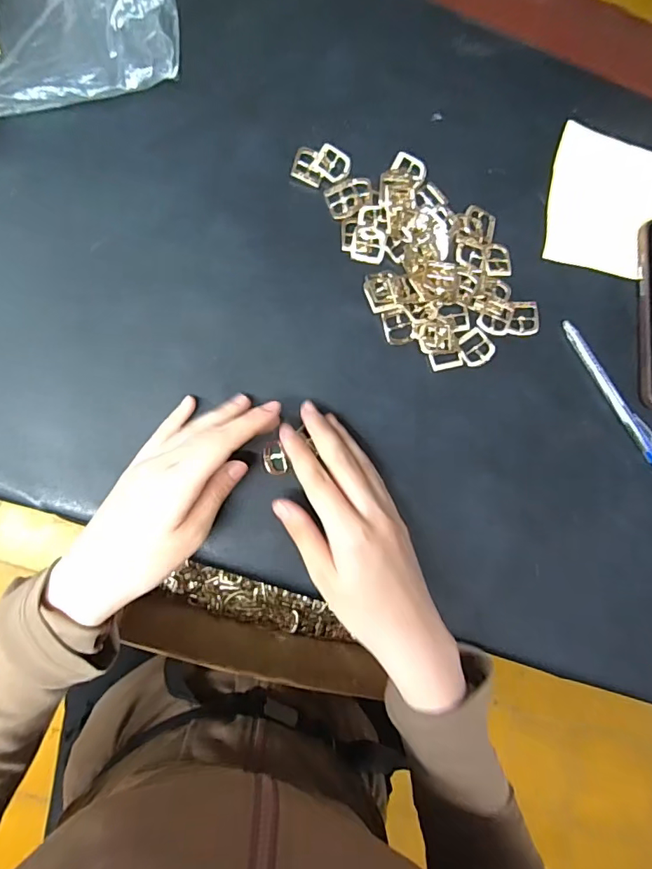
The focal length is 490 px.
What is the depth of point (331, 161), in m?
0.387
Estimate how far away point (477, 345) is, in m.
0.387
